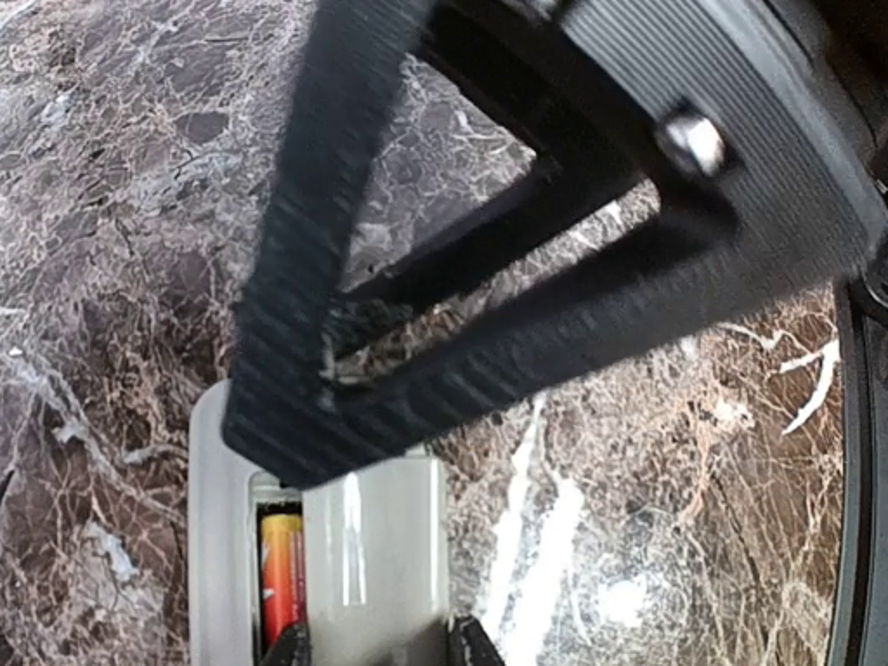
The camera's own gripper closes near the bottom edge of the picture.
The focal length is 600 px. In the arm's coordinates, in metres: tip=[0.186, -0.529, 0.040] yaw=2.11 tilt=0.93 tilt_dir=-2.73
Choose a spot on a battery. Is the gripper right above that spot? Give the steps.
Battery: pixel (281, 528)
Going straight down, the gripper lands at: (382, 645)
Gap right in the image ≈ -0.018 m
Gap up in the image ≈ 0.021 m
Image right, in the arm's axes = (cos(yaw), sin(yaw)) = (cos(2.11), sin(2.11)) = (-0.513, 0.858)
Image up, in the arm's axes = (-sin(yaw), cos(yaw)) = (-0.858, -0.513)
Move = gap right × image right + gap up × image up = -0.018 × (-0.513, 0.858) + 0.021 × (-0.858, -0.513) = (-0.009, -0.026) m
Target = tip + move = (0.186, -0.529) + (-0.009, -0.026) = (0.177, -0.555) m
Distance to move = √((-0.009)² + (-0.026)²) = 0.028 m
Lined up (within 0.02 m)? 0.028 ≥ 0.02, so no
